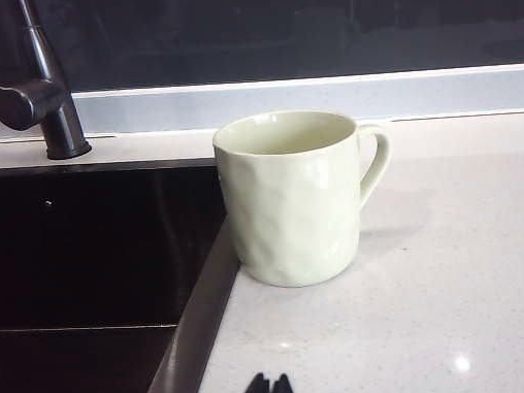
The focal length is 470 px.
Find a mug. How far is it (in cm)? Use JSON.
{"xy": [291, 195], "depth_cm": 26.2}
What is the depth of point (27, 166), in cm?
52.4
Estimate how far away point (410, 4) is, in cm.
55.1
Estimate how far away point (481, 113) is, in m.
0.581
